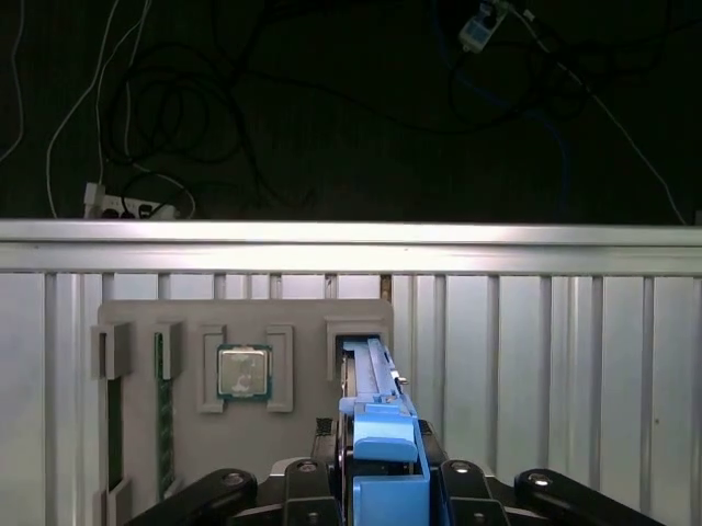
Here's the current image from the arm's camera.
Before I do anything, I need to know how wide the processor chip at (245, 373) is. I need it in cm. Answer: 3.5
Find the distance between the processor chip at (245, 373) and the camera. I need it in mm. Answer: 291
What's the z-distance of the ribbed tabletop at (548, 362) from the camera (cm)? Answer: 32.1
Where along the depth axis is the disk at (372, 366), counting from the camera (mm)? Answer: 206
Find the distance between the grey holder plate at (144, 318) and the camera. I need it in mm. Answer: 299
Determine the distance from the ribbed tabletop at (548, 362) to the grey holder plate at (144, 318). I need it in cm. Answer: 29.4
